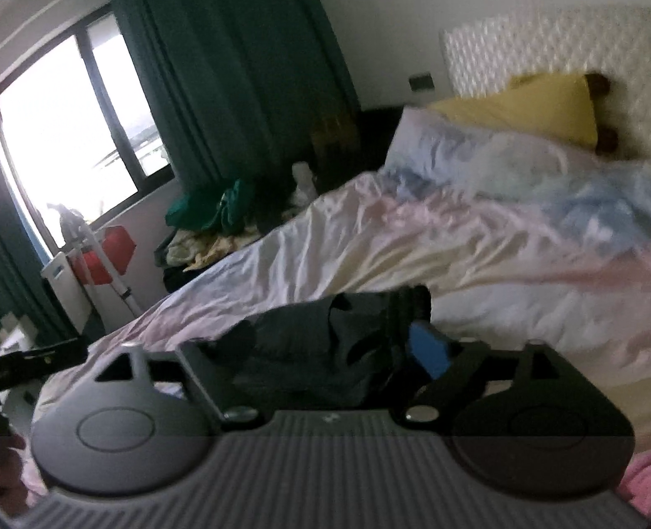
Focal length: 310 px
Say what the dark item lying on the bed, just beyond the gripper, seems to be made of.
It seems to be made of soft black fabric.

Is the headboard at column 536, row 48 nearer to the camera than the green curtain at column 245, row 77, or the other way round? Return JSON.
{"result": "headboard"}

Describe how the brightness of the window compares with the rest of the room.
The window is overexposed and nearly white, while the room around it is fairly dim.

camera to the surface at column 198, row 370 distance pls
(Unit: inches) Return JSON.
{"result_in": 3.0}

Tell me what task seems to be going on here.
The gripper seems to be handling or about to pick up a dark piece of cloth on a bed, perhaps to tidy or fold it.

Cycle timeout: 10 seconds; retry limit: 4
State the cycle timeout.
10 seconds

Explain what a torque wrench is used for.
A torque wrench is used to tighten a nut or bolt to a specific torque.

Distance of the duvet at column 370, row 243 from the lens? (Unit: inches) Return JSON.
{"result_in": 27.5}

